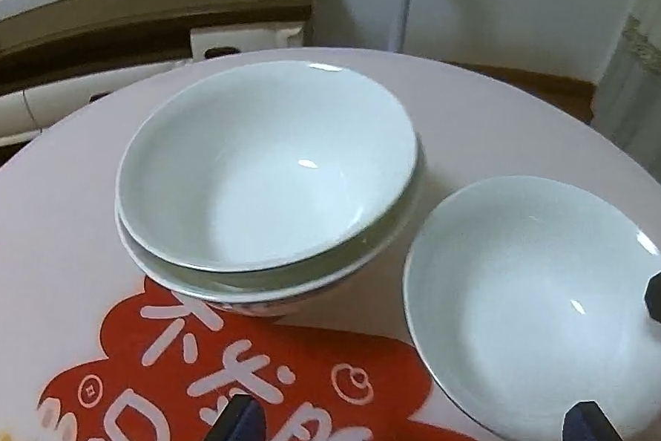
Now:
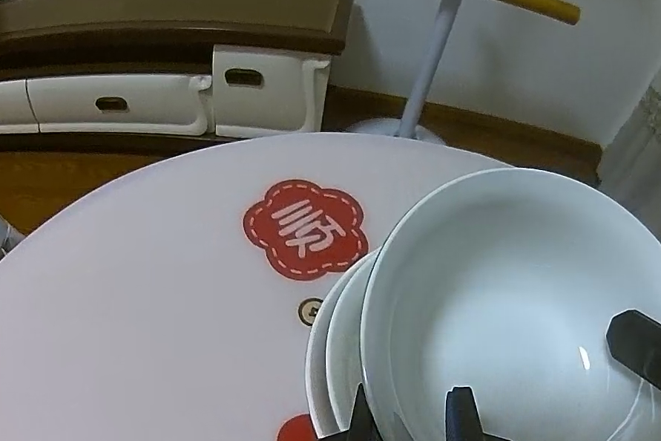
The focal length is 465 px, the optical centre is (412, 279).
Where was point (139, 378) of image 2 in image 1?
[61, 249]
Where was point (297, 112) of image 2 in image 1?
hidden
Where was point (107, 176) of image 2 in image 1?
hidden
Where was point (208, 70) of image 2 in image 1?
[189, 54]
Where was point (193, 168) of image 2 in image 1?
[123, 101]
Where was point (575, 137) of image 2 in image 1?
[565, 77]
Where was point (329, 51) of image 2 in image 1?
[300, 18]
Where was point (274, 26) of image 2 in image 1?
[243, 3]
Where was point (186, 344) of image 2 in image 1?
[98, 220]
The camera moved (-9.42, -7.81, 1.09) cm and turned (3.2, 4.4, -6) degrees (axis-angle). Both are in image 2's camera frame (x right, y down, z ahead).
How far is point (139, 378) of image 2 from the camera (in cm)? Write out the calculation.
Match in image 1: (61, 249)
Lens distortion: too large to triangulate
Depth ≈ 19.8 cm
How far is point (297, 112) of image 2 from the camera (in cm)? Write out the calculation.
Match in image 1: hidden, so can't triangulate
Depth ≈ 110.1 cm
